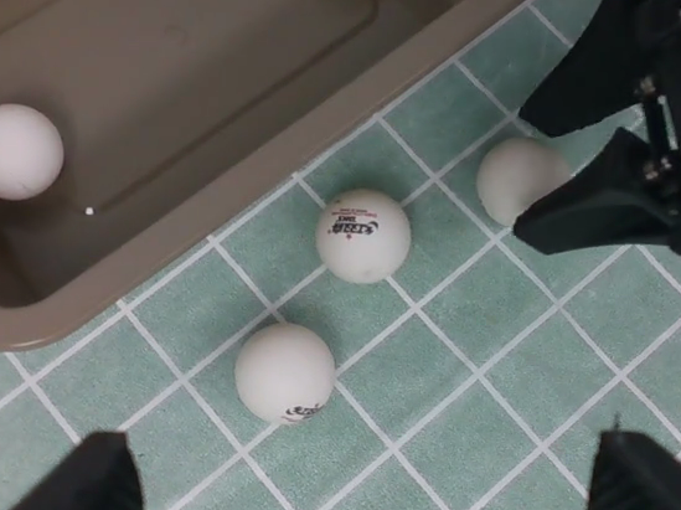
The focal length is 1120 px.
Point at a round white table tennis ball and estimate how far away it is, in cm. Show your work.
Pixel: (284, 372)
Endpoints: (235, 374), (335, 374)
Size in pixels = 335 - 235 = 100 px
Physical size ≈ 3.9 cm
Depth = focal length × physical size / size in pixels = 1120 × 3.9 / 100 = 43.7 cm
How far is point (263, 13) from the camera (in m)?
0.532
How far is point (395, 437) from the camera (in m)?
0.461
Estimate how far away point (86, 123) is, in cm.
50.7
